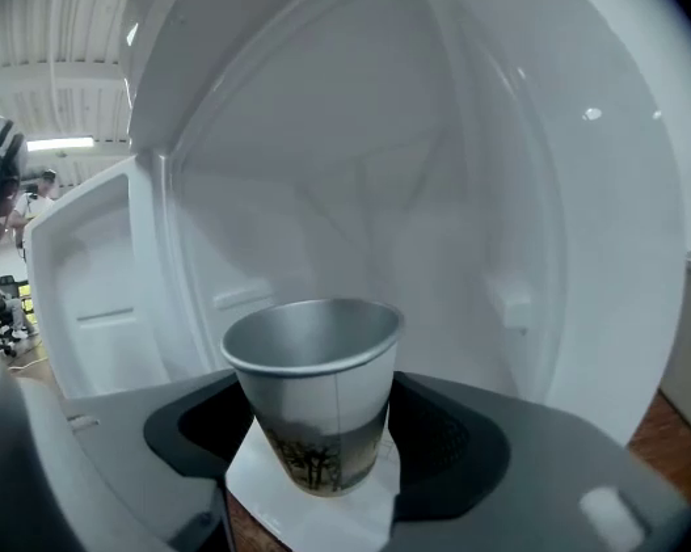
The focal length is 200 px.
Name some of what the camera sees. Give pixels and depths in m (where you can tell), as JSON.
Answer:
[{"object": "cabinet door", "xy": [88, 290]}, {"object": "paper cup", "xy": [315, 374], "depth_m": 0.049}]

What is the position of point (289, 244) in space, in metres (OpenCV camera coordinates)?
(-0.074, -0.042, 0.253)

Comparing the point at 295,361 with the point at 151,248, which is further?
the point at 151,248

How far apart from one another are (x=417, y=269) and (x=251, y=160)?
0.704 ft

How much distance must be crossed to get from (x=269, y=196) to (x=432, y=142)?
0.196 metres

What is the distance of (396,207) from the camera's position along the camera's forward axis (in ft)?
0.683

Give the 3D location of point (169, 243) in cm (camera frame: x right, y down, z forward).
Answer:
(-17.0, -3.3, 15.0)

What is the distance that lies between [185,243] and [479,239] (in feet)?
0.938

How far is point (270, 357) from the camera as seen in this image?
0.085 meters

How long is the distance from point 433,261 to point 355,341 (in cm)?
14.3

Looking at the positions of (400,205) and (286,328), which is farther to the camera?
(400,205)

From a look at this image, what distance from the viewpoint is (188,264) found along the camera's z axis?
0.162 meters

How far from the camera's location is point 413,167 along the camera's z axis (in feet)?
0.622

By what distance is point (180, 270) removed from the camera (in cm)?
15.7

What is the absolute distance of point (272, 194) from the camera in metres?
0.233

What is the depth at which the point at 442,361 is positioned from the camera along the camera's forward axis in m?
0.204

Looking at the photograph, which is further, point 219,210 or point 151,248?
point 219,210

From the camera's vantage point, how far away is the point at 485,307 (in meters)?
0.176
